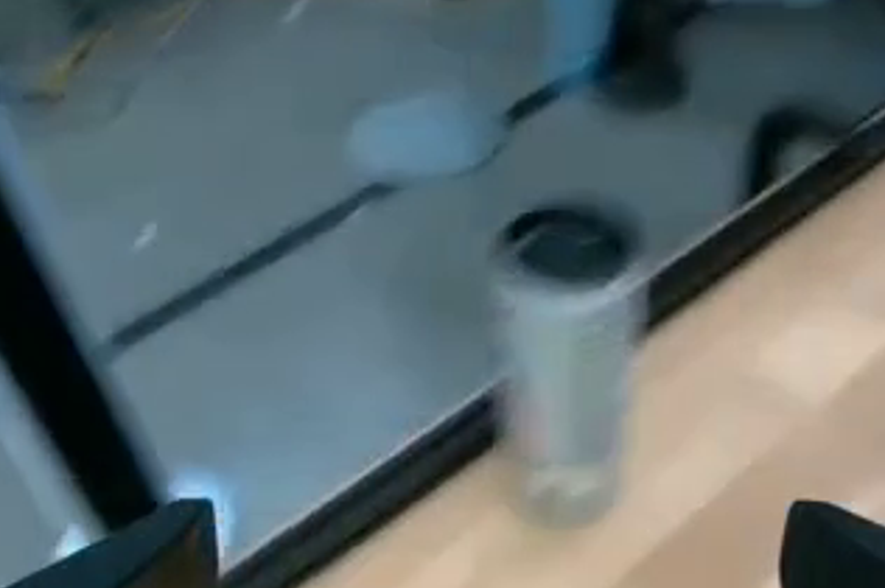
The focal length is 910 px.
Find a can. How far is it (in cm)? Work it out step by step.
Location: (569, 242)
Opposite edges: (502, 364), (631, 364)
Size in pixels = 631 − 502 = 129 px
Actual size ≈ 5.3 cm
Distance = focal length × actual size ÷ size in pixels = 910 × 5.3 ÷ 129 = 37.4 cm
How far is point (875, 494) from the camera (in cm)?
44.3
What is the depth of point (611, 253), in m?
0.351
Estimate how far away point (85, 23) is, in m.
3.053
